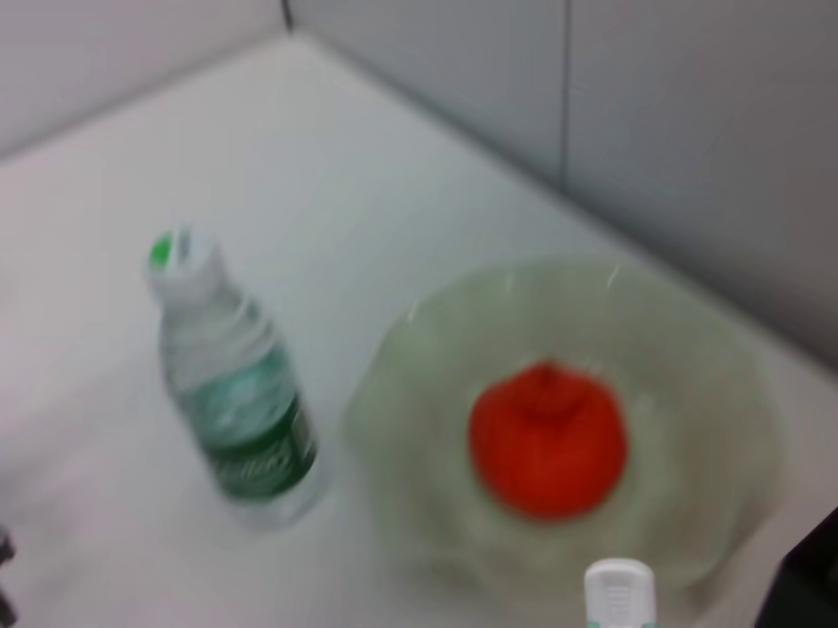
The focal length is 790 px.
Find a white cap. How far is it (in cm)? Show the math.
Position in the image: (185, 268)
Opposite edges: (147, 275), (221, 257)
Size in the image = √((221 - 147)² + (275 - 257)²) = 76 px
Real size ≈ 3.1 cm
Depth = focal length × real size / size in the image = 790 × 3.1 / 76 = 32.2 cm
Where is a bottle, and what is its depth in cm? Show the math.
Position in the image: (228, 376)
Opposite edges: (176, 405), (284, 347)
Size in the image = √((284 - 176)² + (405 - 347)²) = 123 px
Real size ≈ 5.7 cm
Depth = focal length × real size / size in the image = 790 × 5.7 / 123 = 36.6 cm
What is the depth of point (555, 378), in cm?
40.5
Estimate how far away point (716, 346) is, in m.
0.439
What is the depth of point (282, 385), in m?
0.387
